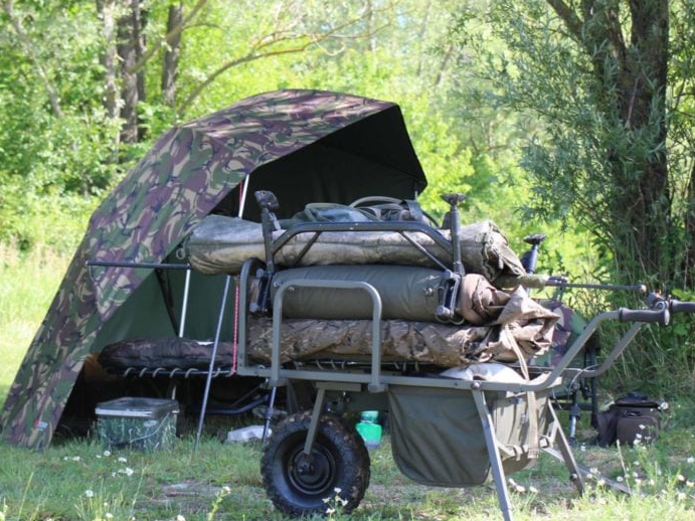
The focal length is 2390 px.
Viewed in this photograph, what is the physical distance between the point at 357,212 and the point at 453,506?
55.2 inches

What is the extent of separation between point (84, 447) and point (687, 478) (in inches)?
158

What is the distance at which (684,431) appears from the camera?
14.7m

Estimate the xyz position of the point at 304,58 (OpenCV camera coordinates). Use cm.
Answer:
(-95, -441, 5227)

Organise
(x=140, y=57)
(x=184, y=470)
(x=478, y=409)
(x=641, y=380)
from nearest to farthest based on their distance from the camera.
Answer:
1. (x=478, y=409)
2. (x=184, y=470)
3. (x=641, y=380)
4. (x=140, y=57)

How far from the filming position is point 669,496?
33.1 ft

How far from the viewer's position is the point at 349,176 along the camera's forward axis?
772 inches

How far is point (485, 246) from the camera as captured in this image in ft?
32.1

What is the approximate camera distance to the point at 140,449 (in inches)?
564

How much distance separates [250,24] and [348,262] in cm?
3565

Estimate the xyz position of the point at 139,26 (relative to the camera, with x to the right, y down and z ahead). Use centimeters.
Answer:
(-393, -441, 4510)

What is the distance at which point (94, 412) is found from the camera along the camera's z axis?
56.1 ft

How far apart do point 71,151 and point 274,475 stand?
3106cm

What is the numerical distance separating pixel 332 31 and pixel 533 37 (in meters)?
28.5

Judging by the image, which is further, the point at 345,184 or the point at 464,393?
the point at 345,184

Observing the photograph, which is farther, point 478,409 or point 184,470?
point 184,470

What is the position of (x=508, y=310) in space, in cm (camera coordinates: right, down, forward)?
(65, 20, 970)

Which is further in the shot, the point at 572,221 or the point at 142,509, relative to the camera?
the point at 572,221

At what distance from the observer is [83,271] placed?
1537 centimetres

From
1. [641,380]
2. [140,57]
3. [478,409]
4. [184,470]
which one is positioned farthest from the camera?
[140,57]

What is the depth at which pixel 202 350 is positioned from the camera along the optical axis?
1603 cm

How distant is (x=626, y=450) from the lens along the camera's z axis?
44.3 ft

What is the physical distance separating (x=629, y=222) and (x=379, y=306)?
8.10 m
